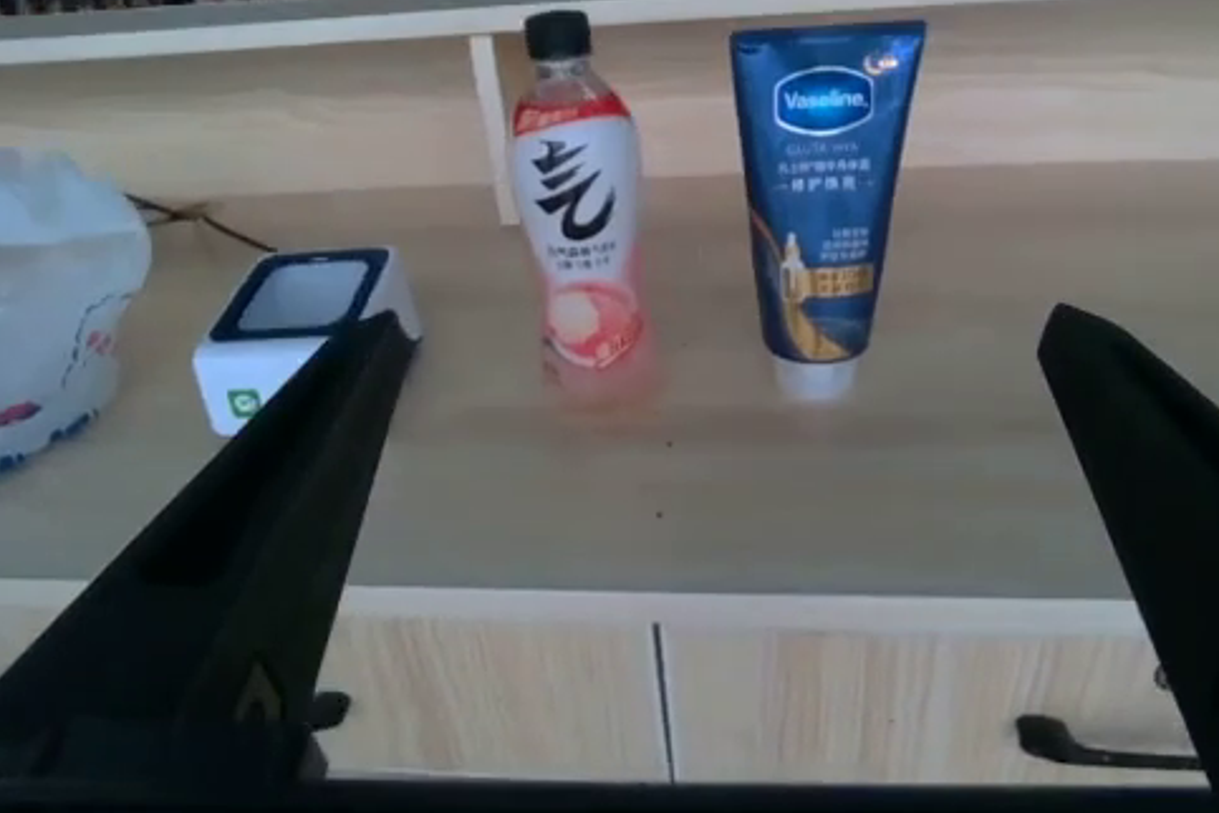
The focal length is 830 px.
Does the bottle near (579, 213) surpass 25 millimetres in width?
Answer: yes
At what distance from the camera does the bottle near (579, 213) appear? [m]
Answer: 0.375 metres
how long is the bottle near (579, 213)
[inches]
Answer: 6.6 inches
